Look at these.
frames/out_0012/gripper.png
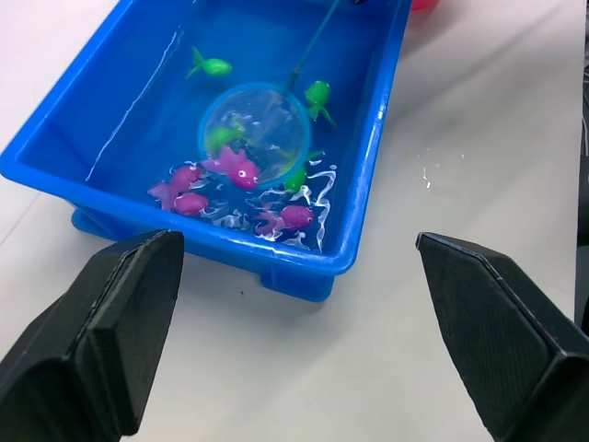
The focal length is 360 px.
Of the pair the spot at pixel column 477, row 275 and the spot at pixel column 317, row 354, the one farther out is the spot at pixel column 317, row 354.
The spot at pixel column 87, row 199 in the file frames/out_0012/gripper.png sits 17.0 cm from the camera.
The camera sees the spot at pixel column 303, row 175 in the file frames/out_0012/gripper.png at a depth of 23.2 cm.
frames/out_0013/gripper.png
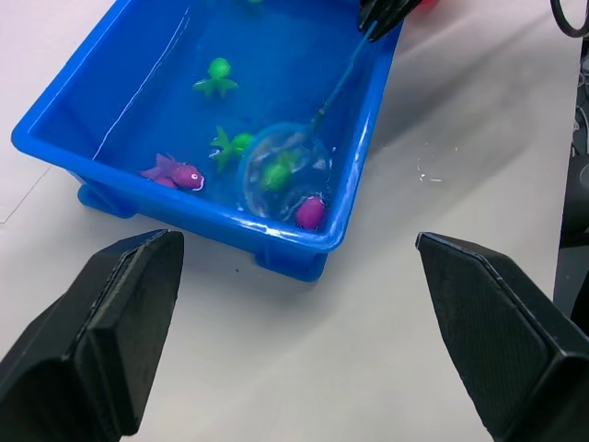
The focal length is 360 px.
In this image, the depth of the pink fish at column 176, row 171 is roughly 24.4 cm.
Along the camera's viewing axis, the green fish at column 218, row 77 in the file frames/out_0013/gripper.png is 27.7 cm out.
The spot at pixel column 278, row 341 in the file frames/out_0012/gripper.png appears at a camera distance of 21.8 cm.
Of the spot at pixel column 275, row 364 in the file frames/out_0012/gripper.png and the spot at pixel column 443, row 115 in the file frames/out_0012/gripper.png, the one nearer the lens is the spot at pixel column 275, row 364 in the file frames/out_0012/gripper.png.
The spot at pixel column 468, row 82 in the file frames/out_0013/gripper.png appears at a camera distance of 33.5 cm.
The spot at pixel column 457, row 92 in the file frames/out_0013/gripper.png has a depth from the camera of 32.9 cm.
